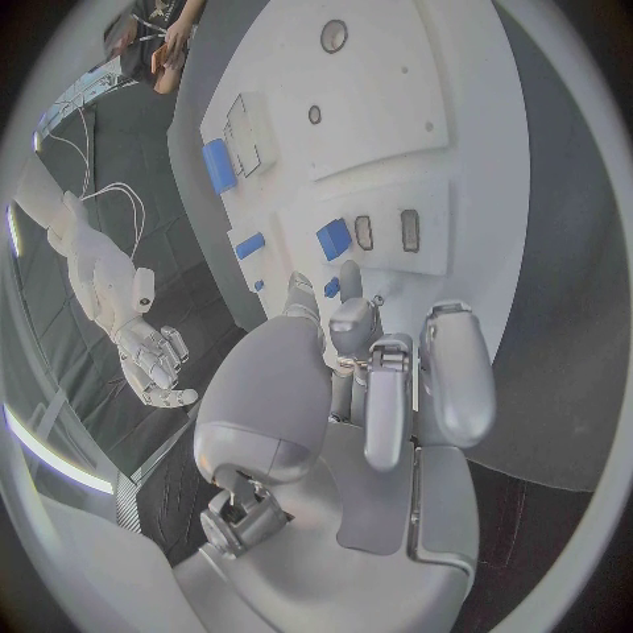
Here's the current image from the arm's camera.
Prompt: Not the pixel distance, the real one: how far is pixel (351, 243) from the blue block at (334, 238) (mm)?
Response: My estimate is 22 millimeters.

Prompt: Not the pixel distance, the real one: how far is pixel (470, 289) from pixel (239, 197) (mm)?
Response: My estimate is 300 millimeters.

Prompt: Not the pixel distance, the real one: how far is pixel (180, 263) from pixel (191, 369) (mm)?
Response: My estimate is 578 millimeters.

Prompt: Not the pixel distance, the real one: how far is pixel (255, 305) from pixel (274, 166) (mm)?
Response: My estimate is 293 millimeters.

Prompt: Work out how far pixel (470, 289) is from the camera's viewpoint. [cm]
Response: Around 10.1 centimeters.

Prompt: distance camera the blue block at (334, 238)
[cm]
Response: It's roughly 13.3 centimeters from the lens.

